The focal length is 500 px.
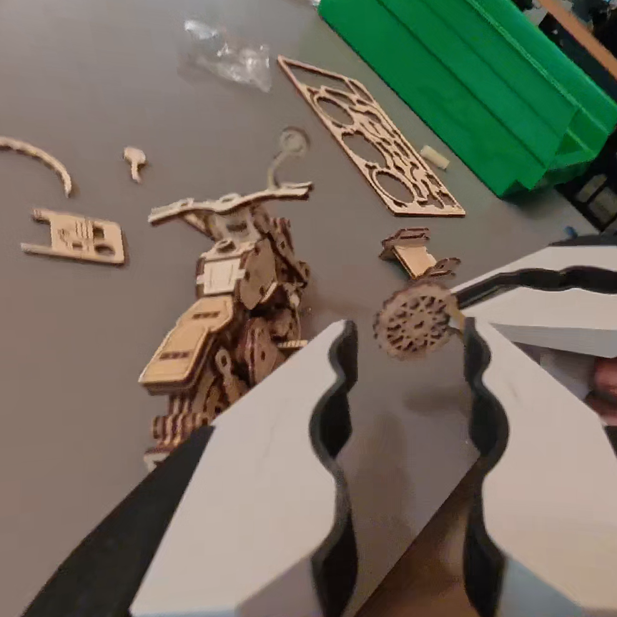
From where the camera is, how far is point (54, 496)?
0.158 metres

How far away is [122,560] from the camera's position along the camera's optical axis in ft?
0.238

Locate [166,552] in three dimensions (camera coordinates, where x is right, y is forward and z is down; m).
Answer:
(-0.019, 0.072, 0.034)

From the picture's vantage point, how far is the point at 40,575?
0.472 ft

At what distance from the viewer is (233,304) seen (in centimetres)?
17.7

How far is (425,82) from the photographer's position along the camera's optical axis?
0.487m

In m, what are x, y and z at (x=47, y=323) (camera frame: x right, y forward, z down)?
(-0.084, 0.196, 0.007)

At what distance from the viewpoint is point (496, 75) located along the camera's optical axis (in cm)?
43.5

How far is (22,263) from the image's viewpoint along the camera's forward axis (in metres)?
0.210

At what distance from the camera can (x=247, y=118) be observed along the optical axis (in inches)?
13.81

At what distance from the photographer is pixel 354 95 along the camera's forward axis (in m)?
0.456

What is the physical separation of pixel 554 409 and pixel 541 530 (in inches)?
1.17

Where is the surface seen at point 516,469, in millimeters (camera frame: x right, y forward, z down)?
(35, 76, 27)
